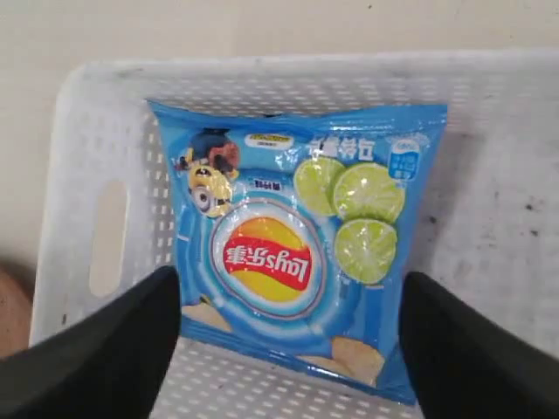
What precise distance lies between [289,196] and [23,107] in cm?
24.0

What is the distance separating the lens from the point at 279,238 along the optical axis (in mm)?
182

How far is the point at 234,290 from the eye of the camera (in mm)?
194

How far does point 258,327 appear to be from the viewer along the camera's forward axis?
196mm

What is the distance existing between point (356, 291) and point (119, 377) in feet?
0.369

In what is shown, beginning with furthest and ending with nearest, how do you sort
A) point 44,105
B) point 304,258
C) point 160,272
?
point 44,105 > point 304,258 > point 160,272

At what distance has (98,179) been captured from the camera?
21.1cm

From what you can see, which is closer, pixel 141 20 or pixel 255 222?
pixel 255 222

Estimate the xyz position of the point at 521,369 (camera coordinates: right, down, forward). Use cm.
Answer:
(3.9, 2.9, 7.0)

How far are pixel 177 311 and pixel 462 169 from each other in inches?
5.68

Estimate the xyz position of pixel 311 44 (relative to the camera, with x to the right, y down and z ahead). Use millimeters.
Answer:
(17, -78, 228)

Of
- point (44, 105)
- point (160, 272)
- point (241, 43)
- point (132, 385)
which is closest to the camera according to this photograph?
point (132, 385)

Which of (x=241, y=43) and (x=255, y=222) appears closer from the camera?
(x=255, y=222)

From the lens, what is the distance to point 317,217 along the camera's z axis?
0.575ft

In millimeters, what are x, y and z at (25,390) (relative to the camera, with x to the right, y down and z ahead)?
(-34, 26, 58)

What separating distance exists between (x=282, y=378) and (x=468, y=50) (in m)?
0.184

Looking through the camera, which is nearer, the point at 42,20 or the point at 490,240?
the point at 490,240

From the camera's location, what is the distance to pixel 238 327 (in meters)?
0.201

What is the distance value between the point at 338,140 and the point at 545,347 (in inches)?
4.88

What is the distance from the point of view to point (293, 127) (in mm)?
172

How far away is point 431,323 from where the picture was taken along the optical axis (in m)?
0.097

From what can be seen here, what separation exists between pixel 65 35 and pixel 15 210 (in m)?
0.129

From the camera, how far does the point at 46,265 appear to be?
0.619 ft
